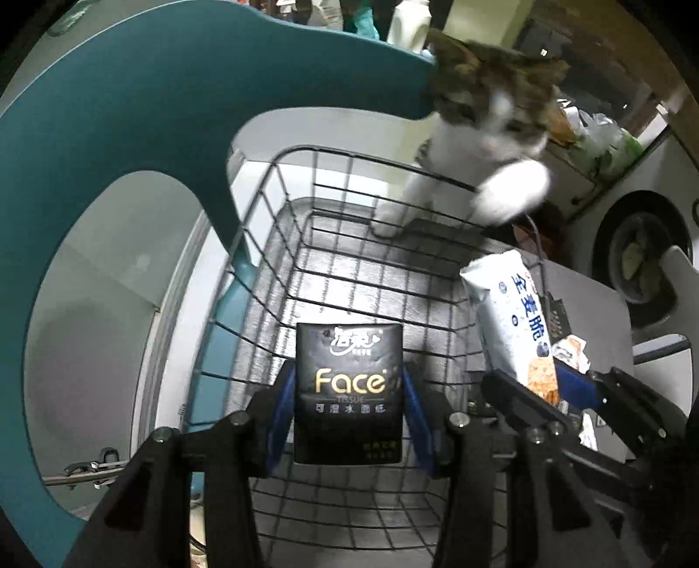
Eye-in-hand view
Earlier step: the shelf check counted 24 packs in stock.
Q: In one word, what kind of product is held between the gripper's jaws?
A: Tissues
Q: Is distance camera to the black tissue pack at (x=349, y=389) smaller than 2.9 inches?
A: nope
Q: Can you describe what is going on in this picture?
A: A gripper holds a small black packet over a dark wire basket while a brown and white cat reaches in with its paw, with a washing machine in the background.
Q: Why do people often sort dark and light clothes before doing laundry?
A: Sorting them helps stop dark dyes from staining lighter fabrics.
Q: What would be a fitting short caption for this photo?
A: A curious cat watches a gripper at work over a wire basket.
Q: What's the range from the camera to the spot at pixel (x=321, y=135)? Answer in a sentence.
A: In this image, the depth of the spot at pixel (x=321, y=135) is roughly 24.8 inches.
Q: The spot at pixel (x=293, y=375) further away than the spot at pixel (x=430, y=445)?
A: yep
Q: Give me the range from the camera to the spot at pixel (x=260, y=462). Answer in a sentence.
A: The spot at pixel (x=260, y=462) is at a depth of 2.4 inches.
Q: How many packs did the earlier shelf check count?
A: 24 packs
